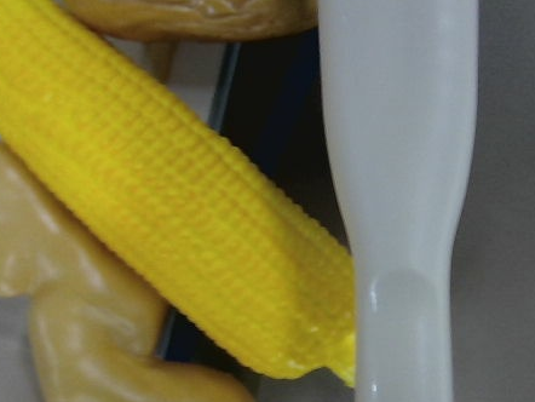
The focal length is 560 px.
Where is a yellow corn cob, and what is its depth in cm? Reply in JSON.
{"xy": [160, 187], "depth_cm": 16.0}
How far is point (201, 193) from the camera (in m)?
0.162
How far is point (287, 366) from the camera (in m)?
0.171
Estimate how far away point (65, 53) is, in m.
0.159
